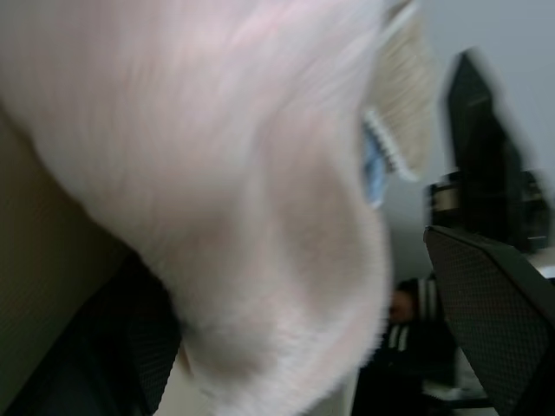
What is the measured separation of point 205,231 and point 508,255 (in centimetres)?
6.5

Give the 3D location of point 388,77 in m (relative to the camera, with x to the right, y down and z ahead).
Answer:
(0.097, -0.116, 0.300)

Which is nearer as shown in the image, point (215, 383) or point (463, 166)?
point (215, 383)

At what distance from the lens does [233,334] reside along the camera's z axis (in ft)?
0.224

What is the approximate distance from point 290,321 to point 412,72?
308 millimetres

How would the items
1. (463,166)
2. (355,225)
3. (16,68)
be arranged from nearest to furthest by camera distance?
(16,68)
(355,225)
(463,166)

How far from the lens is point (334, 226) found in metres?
0.085

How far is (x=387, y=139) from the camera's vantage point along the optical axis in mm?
326

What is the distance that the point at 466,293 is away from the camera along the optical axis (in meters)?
0.081

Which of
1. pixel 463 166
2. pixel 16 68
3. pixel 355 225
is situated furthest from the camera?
pixel 463 166

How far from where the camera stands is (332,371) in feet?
0.268

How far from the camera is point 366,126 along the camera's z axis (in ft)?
1.041

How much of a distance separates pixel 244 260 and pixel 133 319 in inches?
0.88

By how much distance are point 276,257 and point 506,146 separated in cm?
13.5

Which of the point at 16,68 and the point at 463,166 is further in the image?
the point at 463,166

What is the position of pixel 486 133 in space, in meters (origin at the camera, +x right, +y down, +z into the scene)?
(0.094, -0.034, 0.152)

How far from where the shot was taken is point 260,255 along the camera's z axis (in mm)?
67

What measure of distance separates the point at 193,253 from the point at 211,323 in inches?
0.59

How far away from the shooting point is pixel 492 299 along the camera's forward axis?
72 millimetres

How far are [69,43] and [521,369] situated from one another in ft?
0.342

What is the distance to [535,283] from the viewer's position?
0.066m

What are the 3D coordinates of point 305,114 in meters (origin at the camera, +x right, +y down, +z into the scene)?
(0.007, -0.023, 0.082)
